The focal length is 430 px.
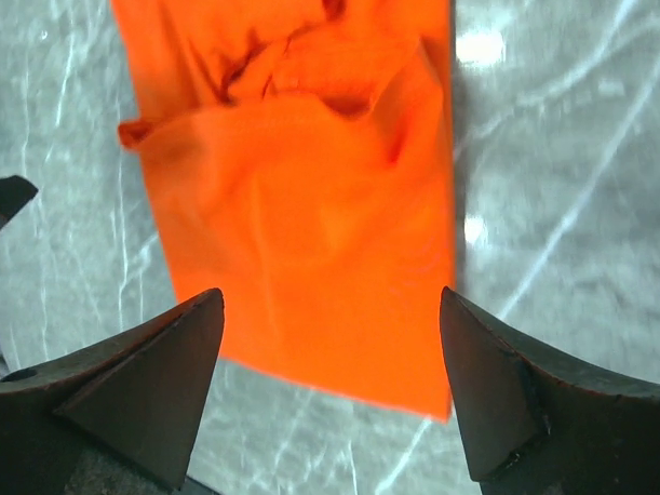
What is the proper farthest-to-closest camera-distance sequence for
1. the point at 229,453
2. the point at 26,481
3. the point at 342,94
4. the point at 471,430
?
1. the point at 229,453
2. the point at 342,94
3. the point at 471,430
4. the point at 26,481

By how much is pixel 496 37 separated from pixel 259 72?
117 millimetres

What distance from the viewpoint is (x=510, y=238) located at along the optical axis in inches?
7.83

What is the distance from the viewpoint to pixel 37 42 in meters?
0.333

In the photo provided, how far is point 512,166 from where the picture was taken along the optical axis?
187mm

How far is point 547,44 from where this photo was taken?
16.5 cm

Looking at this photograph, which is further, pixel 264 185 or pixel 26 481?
pixel 264 185

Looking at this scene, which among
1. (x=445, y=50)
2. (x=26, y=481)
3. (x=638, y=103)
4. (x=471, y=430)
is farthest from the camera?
(x=445, y=50)

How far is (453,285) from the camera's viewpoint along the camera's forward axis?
0.699ft

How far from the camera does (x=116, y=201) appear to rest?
1.155 ft

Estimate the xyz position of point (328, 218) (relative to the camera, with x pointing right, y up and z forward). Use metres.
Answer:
(0.000, 0.014, 0.216)

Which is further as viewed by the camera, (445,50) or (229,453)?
(229,453)

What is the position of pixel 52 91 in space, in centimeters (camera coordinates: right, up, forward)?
(-22.3, 12.6, 34.6)

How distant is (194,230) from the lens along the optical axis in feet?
0.906

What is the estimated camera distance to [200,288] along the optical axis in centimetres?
29.8

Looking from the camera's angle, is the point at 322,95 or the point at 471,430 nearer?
the point at 471,430

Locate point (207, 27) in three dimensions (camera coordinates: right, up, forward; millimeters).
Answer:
(-63, 113, 219)

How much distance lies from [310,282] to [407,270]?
54mm

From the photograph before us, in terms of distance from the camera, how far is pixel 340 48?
201 millimetres

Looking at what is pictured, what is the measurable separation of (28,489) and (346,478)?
30.2 centimetres

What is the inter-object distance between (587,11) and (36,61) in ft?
1.261

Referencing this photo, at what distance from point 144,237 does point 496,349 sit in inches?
12.65

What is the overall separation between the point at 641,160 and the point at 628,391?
142 millimetres
